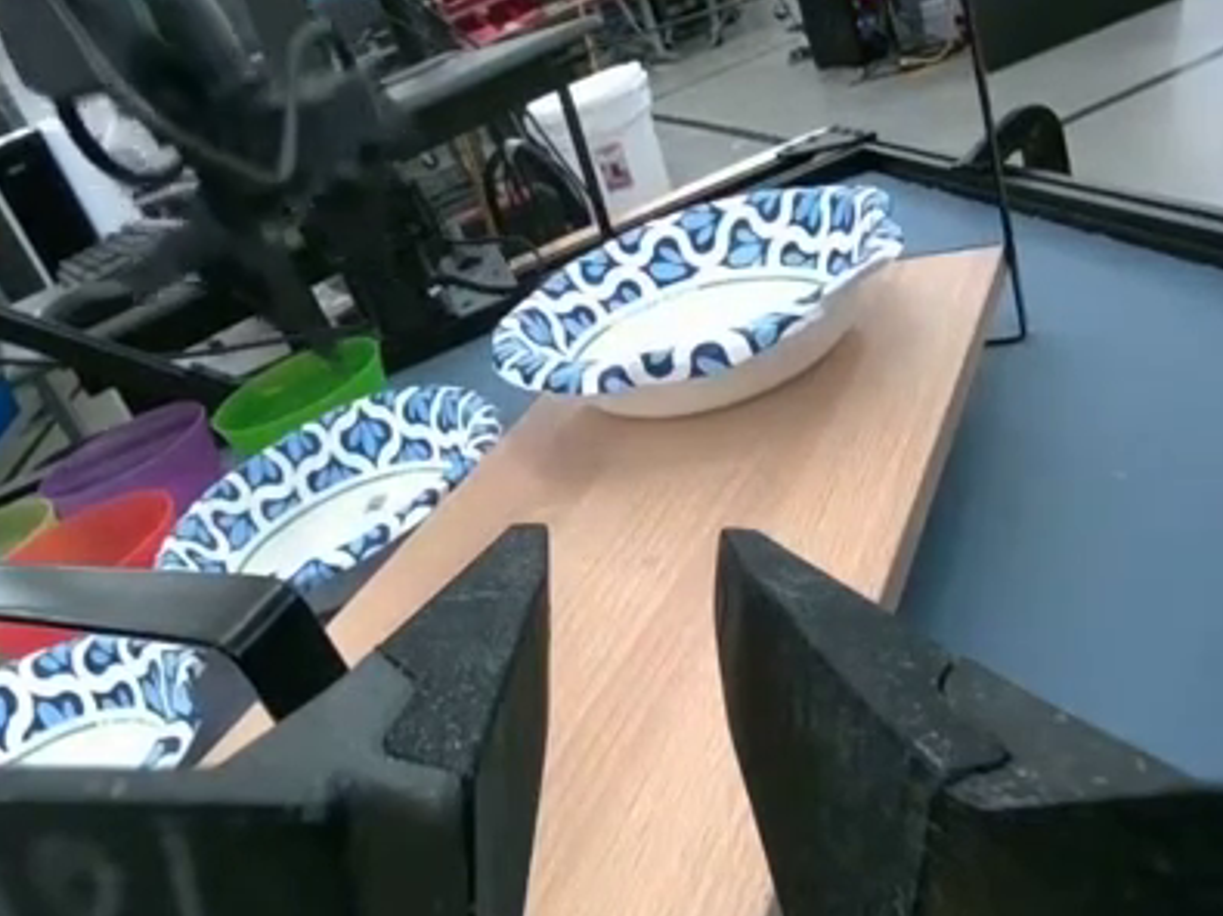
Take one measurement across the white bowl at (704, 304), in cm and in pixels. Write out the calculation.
True size: about 17.5 cm
Edge pixels: (507, 380), (900, 237)
Size in pixels = sqrt((900 - 507)^2 + (380 - 237)^2) = 418 px
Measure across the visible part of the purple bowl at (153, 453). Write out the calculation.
True size: about 11.4 cm
Edge pixels: (57, 511), (211, 440)
Size in pixels = sqrt((211 - 57)^2 + (511 - 440)^2) = 170 px
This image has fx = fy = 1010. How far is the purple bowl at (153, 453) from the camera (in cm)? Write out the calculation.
Depth = focal length * true size / size in pixels = 1010 * 11.4 / 170 = 67.7 cm
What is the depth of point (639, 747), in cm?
28.3
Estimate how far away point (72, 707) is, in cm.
43.1
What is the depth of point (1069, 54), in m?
4.983
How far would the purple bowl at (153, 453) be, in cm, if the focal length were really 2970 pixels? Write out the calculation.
Depth = focal length * true size / size in pixels = 2970 * 11.4 / 170 = 199.2 cm
